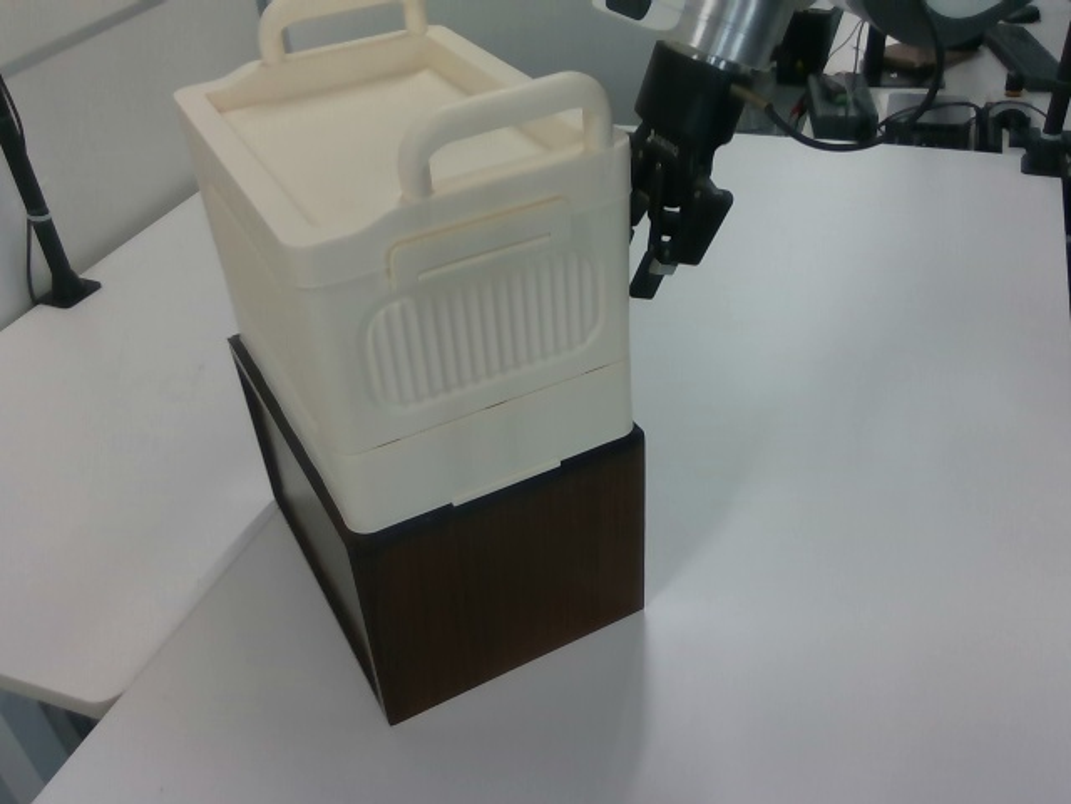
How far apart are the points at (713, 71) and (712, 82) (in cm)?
5.3
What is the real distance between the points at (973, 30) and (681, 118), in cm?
18.6
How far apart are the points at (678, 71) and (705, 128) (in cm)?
4.2
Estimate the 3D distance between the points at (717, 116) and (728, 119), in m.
0.01
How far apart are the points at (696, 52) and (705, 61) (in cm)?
0.8
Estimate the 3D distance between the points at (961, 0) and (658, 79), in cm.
19.8
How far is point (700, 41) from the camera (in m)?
0.67
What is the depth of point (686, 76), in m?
0.69
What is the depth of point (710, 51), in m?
0.67
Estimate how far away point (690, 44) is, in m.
0.67
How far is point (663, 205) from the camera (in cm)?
74.0
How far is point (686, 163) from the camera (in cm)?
71.2
